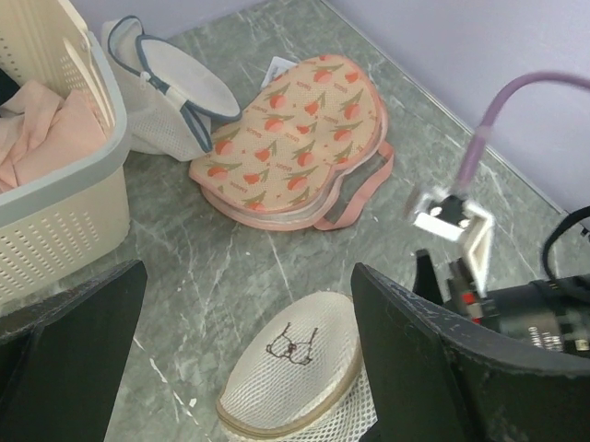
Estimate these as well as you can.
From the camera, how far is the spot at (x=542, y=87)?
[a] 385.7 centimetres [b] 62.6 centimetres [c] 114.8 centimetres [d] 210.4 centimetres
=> b
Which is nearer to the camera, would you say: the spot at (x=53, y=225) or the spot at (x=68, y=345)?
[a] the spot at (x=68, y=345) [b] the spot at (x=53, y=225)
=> a
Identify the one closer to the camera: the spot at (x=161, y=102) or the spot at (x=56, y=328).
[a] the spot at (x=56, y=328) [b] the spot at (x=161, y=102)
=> a
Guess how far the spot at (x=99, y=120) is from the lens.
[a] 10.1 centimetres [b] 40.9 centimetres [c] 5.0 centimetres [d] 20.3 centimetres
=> b
